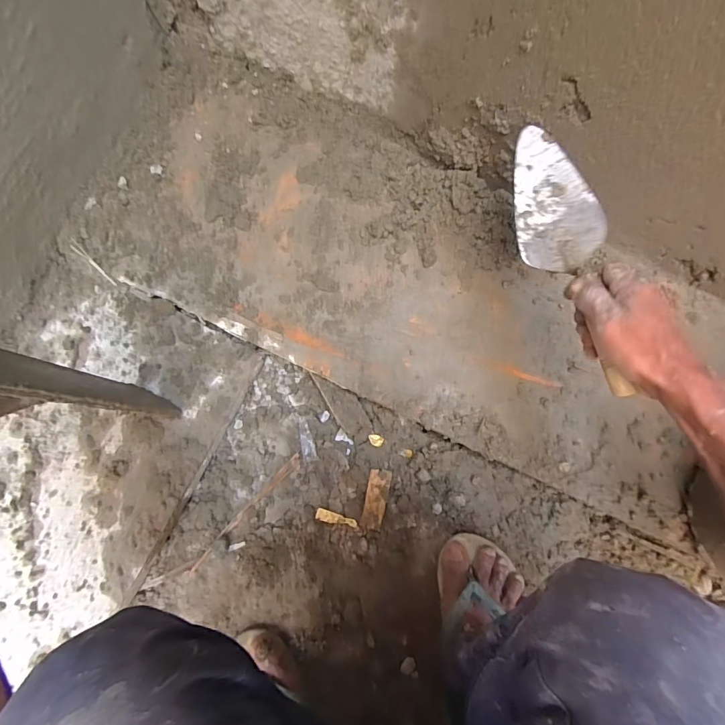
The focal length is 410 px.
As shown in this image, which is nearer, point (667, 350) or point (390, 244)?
point (667, 350)

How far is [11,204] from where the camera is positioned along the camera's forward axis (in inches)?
19.12

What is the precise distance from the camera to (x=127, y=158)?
575 mm

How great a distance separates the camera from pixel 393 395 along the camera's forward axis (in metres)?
0.55

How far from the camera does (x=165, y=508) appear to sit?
1.724 feet

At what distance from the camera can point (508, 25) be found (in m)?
0.39

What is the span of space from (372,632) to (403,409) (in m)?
0.31

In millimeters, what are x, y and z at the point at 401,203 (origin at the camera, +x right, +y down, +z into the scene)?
(56, -226, 581)

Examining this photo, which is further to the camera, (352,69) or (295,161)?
(295,161)

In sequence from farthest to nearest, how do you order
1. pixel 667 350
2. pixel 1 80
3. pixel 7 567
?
pixel 7 567, pixel 1 80, pixel 667 350

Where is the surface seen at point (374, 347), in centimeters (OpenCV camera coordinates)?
(1.6, -2.1, 56.0)

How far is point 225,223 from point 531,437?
50.9 cm

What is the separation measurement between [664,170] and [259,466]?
60.9 centimetres

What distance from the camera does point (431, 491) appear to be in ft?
1.91

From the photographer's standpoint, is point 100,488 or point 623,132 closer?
point 623,132

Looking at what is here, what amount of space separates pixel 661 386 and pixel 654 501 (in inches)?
11.57

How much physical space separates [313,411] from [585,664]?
45.7 cm

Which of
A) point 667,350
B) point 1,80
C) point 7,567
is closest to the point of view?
point 667,350

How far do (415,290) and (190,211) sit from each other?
1.094 ft

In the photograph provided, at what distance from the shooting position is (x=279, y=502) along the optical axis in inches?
22.45

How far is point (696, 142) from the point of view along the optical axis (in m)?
0.41

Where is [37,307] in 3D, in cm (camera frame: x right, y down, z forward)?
(-44.8, -7.6, 56.5)

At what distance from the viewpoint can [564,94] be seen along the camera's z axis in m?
0.42
